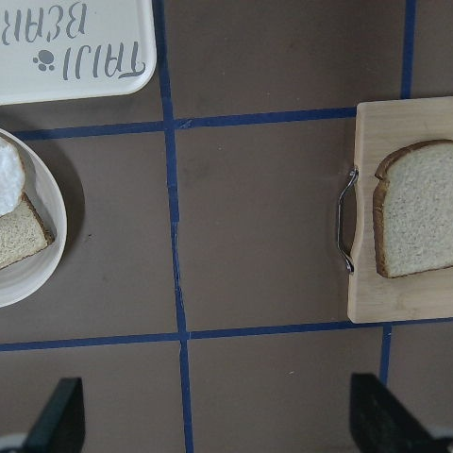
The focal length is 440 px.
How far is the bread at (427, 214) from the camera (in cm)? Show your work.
Physical size ~ 13.4 cm
Opposite edges: (424, 141), (430, 269)
Size in the image = sqrt((430 - 424)**2 + (269 - 141)**2) = 128 px
Distance = focal length * physical size / size in the image = 440 * 13.4 / 128 = 46.1 cm
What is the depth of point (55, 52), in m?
0.420
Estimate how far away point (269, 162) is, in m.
0.454
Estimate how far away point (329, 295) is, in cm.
49.8
